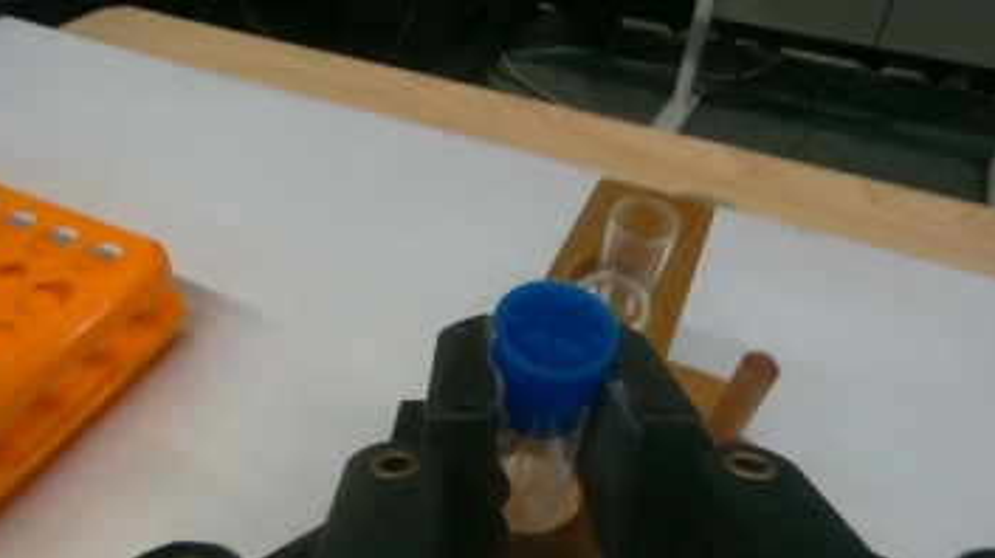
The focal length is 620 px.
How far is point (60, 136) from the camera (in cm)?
36.3
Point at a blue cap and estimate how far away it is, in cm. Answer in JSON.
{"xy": [556, 331], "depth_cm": 9.2}
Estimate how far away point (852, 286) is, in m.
0.278
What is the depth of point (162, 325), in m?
0.235
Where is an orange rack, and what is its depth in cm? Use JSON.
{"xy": [29, 302], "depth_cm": 20.7}
